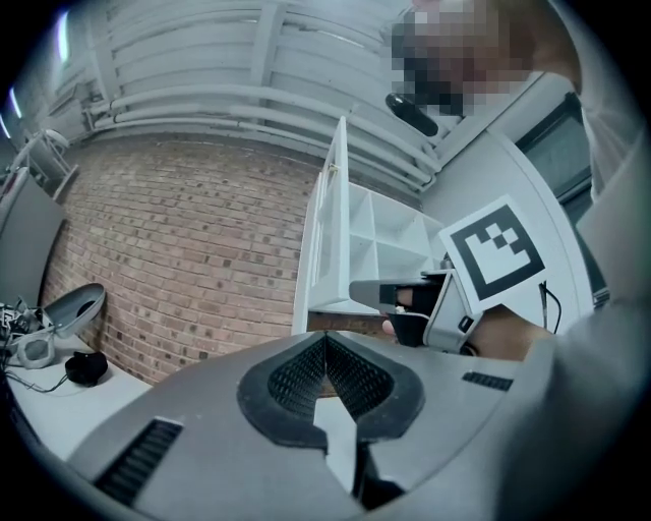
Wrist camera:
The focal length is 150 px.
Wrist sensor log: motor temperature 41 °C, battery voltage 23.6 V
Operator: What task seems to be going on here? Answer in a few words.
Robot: Using hand-held grippers near a cabinet
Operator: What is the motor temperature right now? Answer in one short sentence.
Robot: The motor temperature is 41 °C.
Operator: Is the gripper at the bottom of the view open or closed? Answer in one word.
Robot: Closed
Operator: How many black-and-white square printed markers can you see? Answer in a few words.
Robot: Just one
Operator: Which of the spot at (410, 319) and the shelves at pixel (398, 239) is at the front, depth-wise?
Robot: the spot at (410, 319)
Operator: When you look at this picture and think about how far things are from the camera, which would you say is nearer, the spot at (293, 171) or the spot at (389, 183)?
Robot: the spot at (293, 171)
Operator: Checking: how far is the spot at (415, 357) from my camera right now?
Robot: 65 mm
